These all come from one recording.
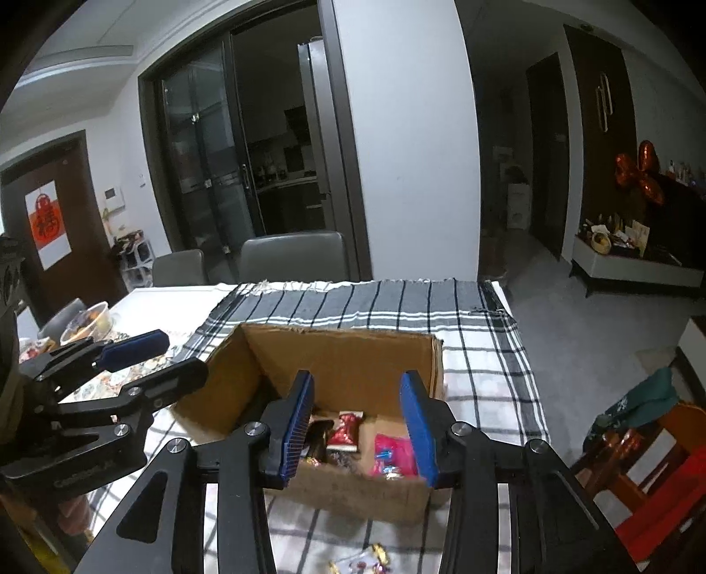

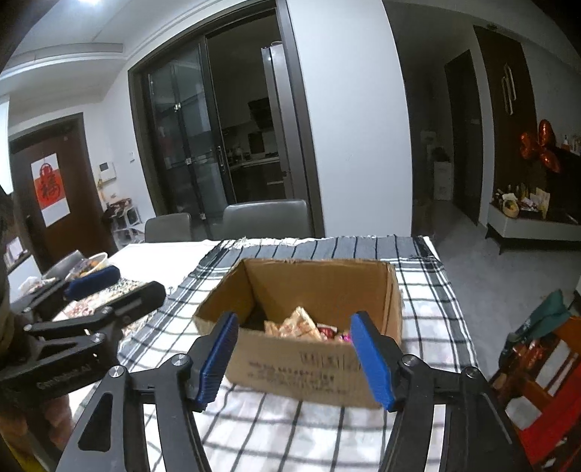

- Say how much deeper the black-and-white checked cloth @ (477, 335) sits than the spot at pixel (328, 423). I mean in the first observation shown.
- Estimated 5.2 in.
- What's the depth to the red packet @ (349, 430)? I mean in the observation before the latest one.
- Somewhere near 11.9 in.
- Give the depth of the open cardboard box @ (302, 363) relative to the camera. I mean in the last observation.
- About 8.3 in from the camera.
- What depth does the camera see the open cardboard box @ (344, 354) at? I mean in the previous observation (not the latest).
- I'd estimate 11.3 in.
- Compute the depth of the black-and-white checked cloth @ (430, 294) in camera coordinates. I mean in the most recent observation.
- Roughly 16.0 in from the viewpoint.
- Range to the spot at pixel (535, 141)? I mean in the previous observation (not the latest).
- Around 87.3 in.
